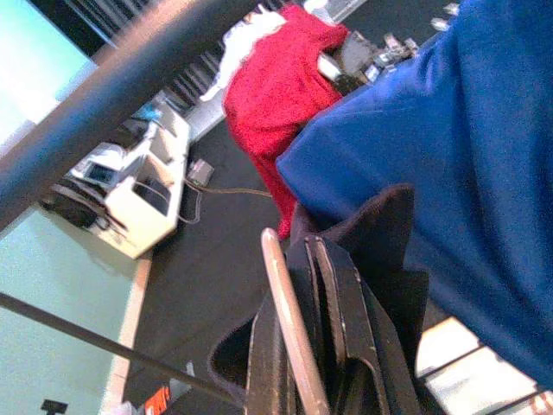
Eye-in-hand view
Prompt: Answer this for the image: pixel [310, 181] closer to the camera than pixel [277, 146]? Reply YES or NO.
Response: YES.

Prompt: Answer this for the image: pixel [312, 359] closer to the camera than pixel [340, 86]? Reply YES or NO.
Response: YES.

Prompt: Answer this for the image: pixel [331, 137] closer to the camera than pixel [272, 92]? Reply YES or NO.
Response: YES.

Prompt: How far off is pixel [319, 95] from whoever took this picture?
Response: 112.8 centimetres.

